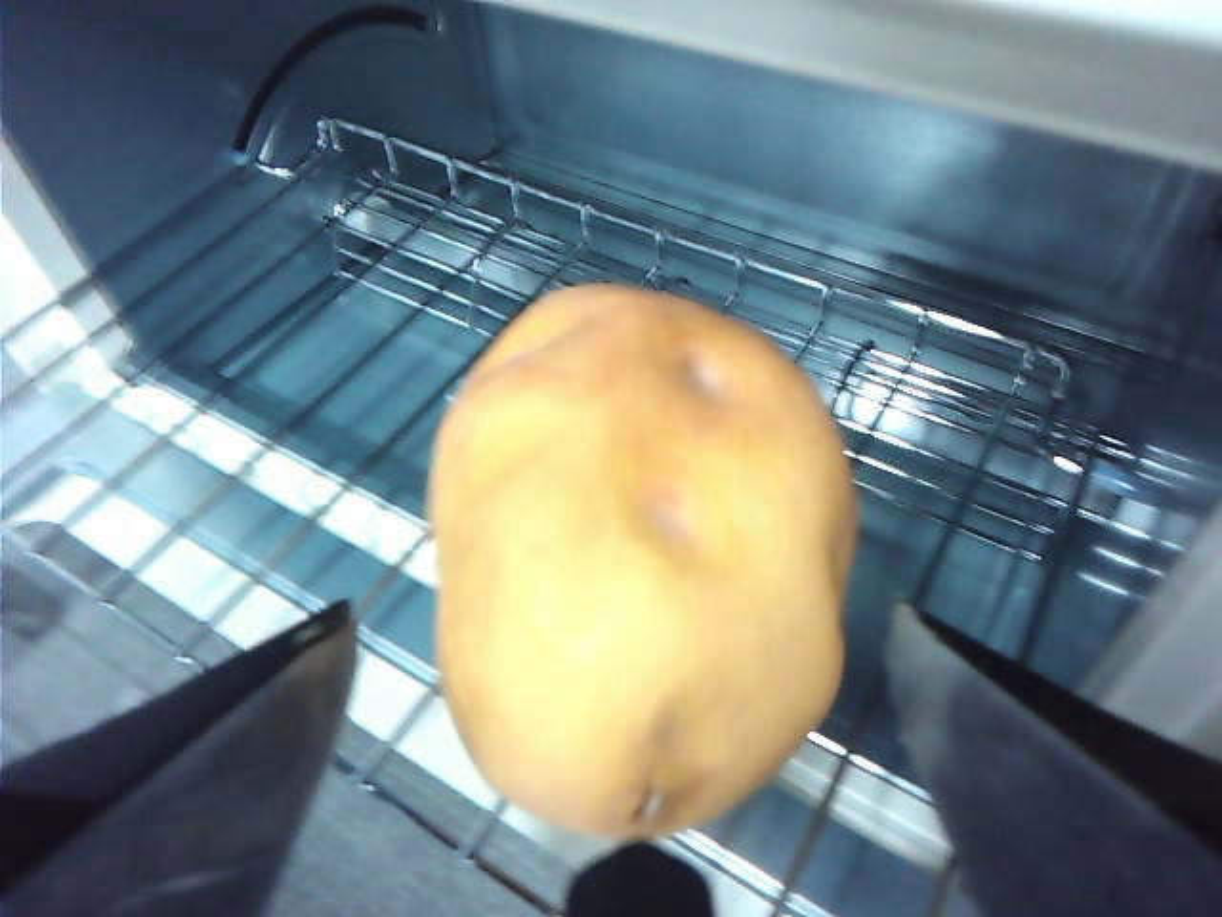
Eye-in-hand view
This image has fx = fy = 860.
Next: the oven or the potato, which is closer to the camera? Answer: The potato.
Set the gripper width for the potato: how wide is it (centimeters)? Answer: Approx. 6 centimeters.
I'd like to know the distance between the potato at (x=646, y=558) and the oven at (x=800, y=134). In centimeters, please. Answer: Approx. 24 centimeters.
